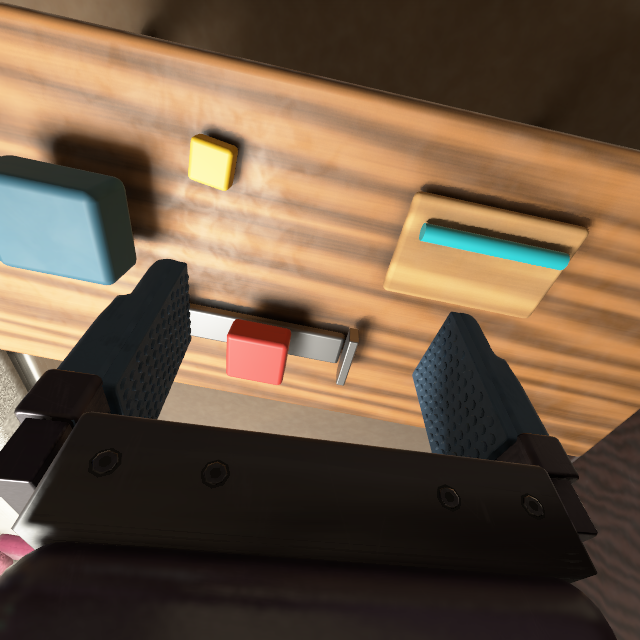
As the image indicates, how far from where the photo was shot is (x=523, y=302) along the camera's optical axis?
1.539 ft

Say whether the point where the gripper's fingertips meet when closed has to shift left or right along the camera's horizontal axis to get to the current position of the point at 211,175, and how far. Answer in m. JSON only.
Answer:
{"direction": "left", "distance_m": 0.127}

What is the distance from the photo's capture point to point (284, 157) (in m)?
0.406

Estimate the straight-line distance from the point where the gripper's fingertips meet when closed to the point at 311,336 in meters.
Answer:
0.408

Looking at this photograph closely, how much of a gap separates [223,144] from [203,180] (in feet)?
0.156

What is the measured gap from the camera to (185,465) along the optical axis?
58mm

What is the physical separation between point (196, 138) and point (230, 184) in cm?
5.9

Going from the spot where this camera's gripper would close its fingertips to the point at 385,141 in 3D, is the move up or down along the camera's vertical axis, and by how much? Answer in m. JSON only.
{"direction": "up", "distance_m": 0.208}

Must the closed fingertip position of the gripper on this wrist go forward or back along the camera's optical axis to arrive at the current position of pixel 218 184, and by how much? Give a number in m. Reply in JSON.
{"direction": "forward", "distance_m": 0.273}

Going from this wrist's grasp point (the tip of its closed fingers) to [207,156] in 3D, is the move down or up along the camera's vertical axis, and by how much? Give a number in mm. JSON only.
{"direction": "up", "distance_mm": 190}

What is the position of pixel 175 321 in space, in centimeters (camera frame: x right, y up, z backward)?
(-4.7, 0.0, -11.0)

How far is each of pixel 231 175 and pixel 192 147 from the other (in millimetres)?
50

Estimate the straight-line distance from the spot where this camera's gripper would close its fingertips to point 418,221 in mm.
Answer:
331

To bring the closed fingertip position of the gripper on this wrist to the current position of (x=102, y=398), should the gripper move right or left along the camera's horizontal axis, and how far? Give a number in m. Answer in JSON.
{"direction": "left", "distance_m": 0.046}

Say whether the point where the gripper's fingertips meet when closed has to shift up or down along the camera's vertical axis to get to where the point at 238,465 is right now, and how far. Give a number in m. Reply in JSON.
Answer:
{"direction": "down", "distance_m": 0.023}

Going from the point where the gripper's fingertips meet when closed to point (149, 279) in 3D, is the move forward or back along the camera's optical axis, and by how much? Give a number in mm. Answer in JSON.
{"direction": "back", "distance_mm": 30}

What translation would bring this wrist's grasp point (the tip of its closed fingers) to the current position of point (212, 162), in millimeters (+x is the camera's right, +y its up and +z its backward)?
(-123, 185, -259)

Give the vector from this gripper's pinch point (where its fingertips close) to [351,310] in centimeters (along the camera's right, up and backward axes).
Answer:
(5.2, 1.7, -40.3)

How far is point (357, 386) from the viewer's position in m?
0.640

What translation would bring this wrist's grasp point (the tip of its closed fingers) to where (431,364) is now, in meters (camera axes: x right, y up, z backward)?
(0.046, -0.015, -0.002)
